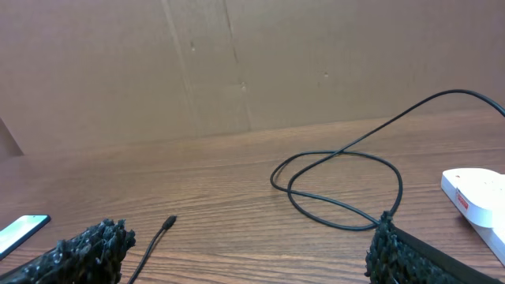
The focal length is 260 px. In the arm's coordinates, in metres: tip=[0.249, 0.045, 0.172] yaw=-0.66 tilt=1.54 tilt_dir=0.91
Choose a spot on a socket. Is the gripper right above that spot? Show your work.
Socket: at (477, 189)
Where the gripper would land: below the image
Offset right in the image ≈ 0.218 m
Offset up in the image ≈ 0.150 m
Image right, in the arm's axes = (cos(yaw), sin(yaw)) = (cos(-0.66), sin(-0.66)) = (0.790, -0.613)
Image up, in the arm's axes = (-sin(yaw), cos(yaw)) = (0.613, 0.790)
Move = offset right × image right + offset up × image up = 0.218 × (0.790, -0.613) + 0.150 × (0.613, 0.790) = (0.264, -0.015) m
New position = tip + move = (0.249, 0.045) + (0.264, -0.015) = (0.513, 0.030) m
Distance to move = √(0.264² + (-0.015)²) = 0.264 m
Lined up (within 0.02 m)? 0.264 ≥ 0.02, so no
